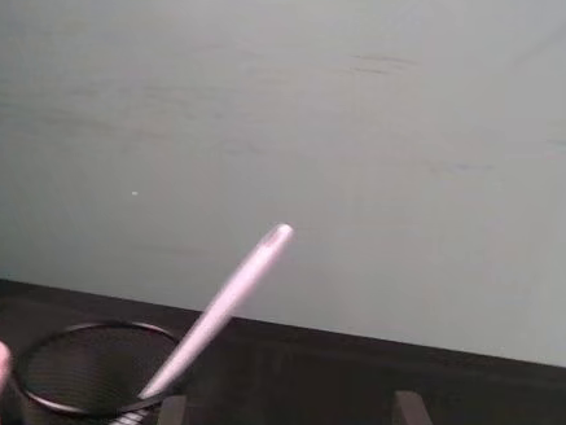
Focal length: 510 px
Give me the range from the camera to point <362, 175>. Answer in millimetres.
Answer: Approximately 789 millimetres.
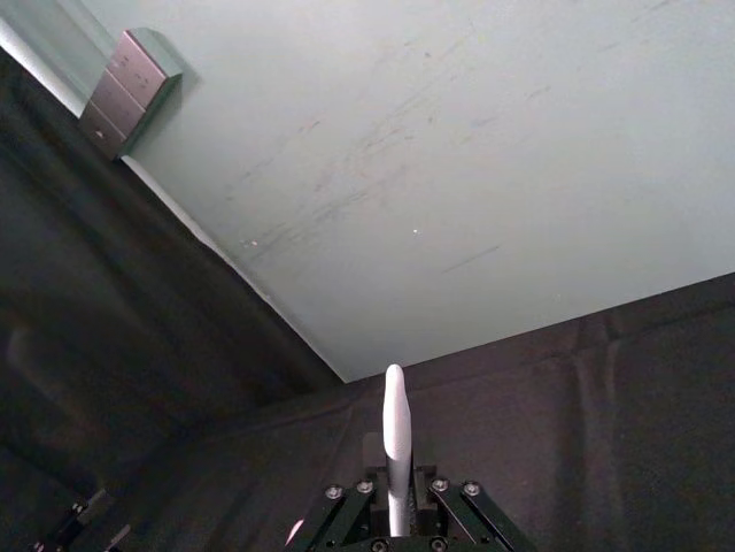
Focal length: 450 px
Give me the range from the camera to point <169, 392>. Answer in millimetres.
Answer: Approximately 931 millimetres.
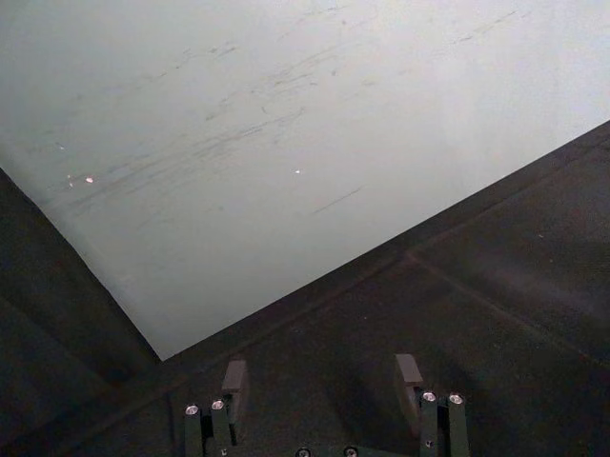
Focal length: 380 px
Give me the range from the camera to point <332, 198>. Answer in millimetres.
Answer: Approximately 752 millimetres.
